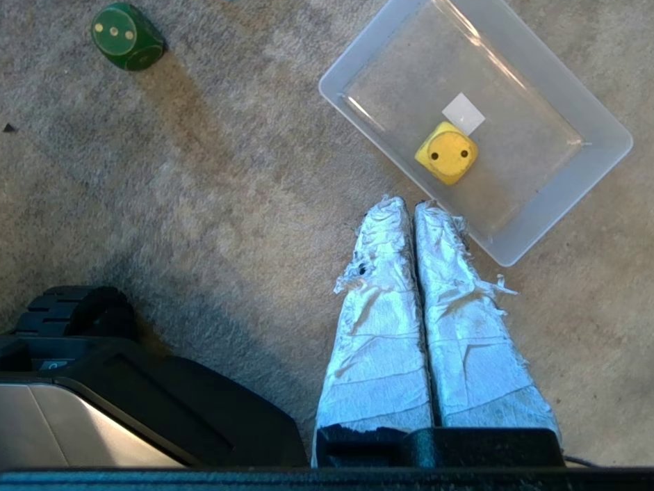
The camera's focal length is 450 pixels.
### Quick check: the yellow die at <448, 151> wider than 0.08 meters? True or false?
false

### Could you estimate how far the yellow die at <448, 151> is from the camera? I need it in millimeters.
approx. 454 millimeters

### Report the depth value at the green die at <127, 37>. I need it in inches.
approx. 17.3 inches

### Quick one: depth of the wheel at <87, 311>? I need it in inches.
approx. 17.9 inches

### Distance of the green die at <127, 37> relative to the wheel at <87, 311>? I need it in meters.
approx. 0.279 meters

